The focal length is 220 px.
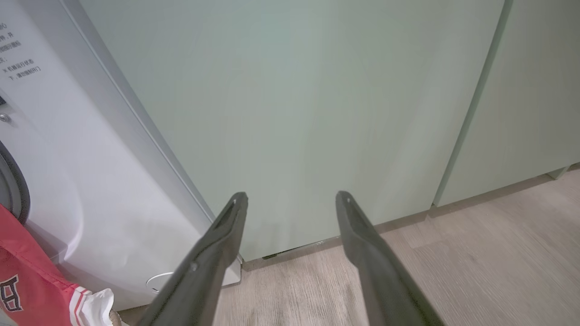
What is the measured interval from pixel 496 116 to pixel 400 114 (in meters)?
0.19

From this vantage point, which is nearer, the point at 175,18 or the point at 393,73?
the point at 175,18

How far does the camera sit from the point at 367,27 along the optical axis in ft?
0.75

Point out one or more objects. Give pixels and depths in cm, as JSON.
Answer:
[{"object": "washing machine", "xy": [91, 181], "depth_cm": 26.0}]

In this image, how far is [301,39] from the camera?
0.729ft

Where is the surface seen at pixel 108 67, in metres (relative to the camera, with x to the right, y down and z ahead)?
(-0.178, -0.112, 0.208)

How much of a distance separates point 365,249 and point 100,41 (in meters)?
0.28

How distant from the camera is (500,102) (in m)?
0.33

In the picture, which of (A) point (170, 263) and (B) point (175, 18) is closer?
(B) point (175, 18)

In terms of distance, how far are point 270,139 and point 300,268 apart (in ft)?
1.22

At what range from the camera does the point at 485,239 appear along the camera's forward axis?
0.52 metres

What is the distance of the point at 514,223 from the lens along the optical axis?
527 millimetres

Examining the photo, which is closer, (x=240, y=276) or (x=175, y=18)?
(x=175, y=18)

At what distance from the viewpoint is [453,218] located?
572mm

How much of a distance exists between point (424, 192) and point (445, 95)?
8.27 inches

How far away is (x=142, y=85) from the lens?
0.22m

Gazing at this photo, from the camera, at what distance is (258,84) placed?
0.24 metres

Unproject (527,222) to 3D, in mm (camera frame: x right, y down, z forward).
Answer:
(582, 97, 524)
